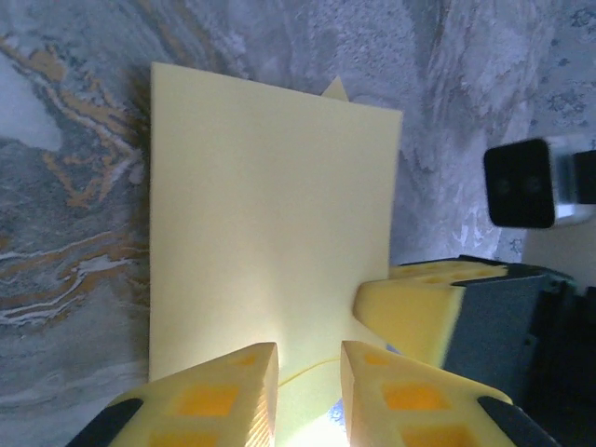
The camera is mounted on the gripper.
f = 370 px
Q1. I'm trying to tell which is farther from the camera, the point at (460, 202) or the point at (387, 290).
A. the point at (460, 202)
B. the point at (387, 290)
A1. A.

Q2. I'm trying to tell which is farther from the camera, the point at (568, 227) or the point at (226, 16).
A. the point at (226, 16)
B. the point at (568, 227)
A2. B.

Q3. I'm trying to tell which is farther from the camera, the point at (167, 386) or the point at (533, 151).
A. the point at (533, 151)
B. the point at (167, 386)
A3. A.

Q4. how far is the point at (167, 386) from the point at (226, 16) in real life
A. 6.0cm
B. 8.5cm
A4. B.

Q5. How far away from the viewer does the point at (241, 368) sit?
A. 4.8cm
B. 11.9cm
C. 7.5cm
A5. C.

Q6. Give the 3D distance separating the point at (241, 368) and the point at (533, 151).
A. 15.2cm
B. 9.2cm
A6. A.

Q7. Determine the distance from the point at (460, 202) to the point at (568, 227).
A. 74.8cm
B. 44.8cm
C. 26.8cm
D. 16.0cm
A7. D.

